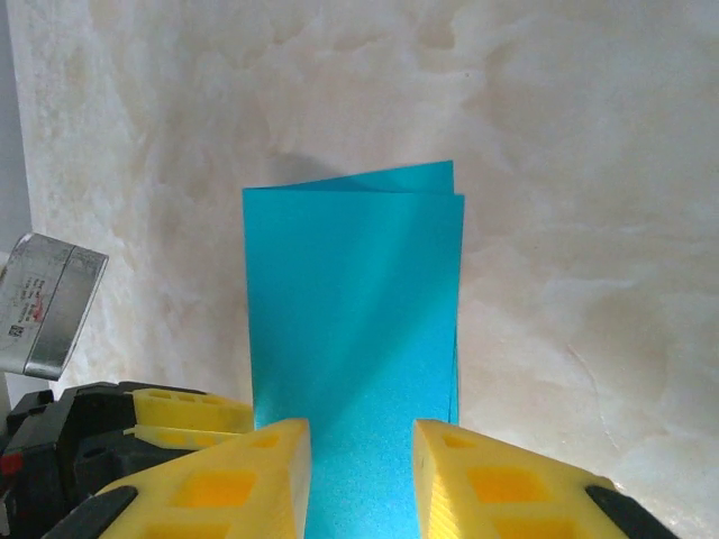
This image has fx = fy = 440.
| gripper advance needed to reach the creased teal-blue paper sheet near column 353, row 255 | 0.076 m. |
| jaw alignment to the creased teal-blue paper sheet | 0.003 m to the left, 0.010 m up. |
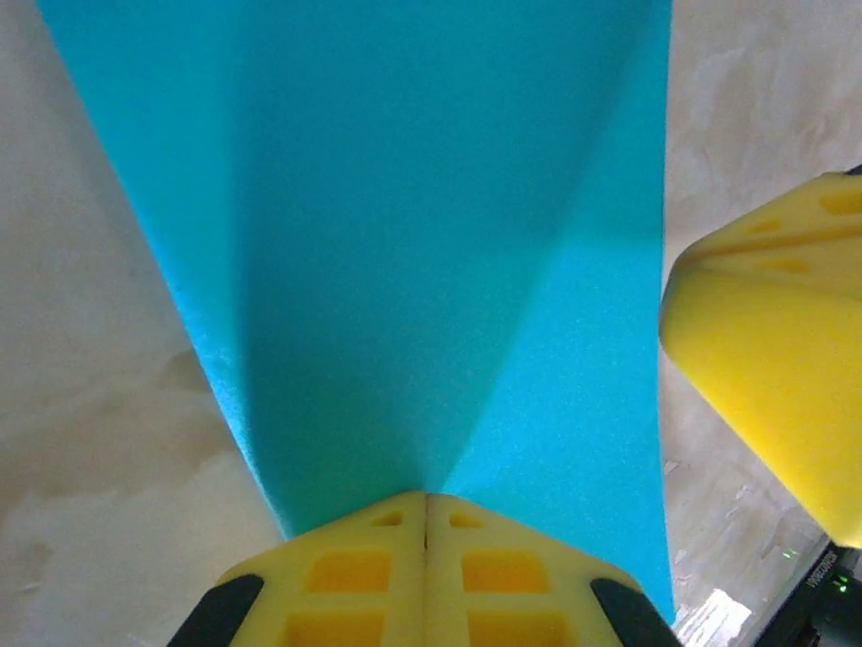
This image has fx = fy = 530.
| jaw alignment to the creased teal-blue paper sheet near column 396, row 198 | 0.004 m to the left, 0.056 m up. |
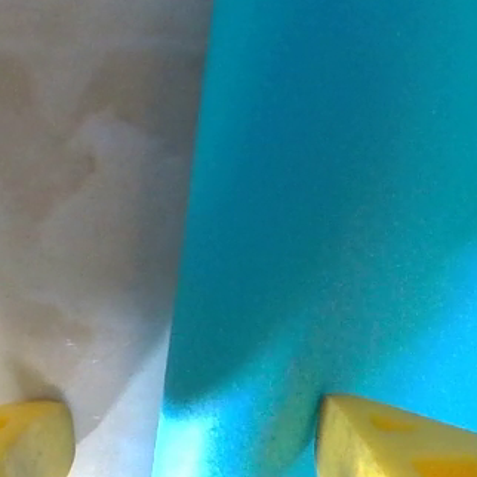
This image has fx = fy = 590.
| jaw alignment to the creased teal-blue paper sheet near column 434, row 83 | 0.034 m to the right, 0.052 m up. |
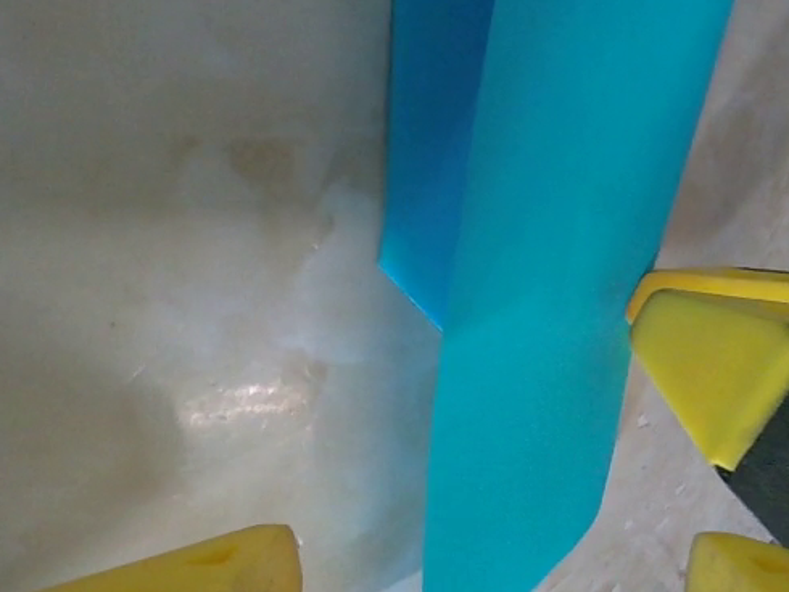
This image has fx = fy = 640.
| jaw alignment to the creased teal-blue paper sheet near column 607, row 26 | 0.022 m to the right, 0.071 m up. |
